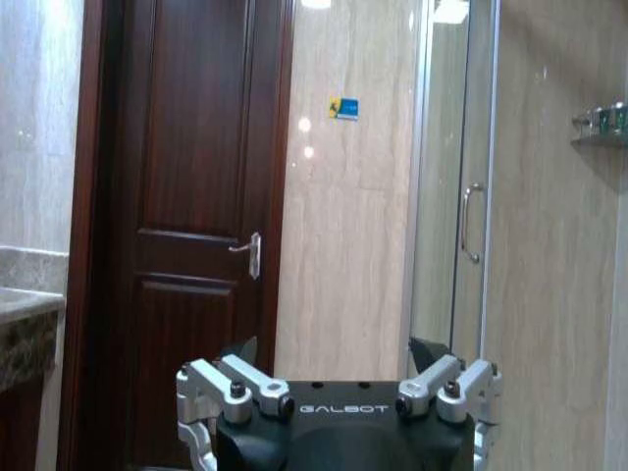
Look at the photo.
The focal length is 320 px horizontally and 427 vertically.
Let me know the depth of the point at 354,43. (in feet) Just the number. 4.2
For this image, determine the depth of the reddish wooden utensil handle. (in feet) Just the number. no reddish wooden utensil handle in view
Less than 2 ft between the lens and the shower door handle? nope
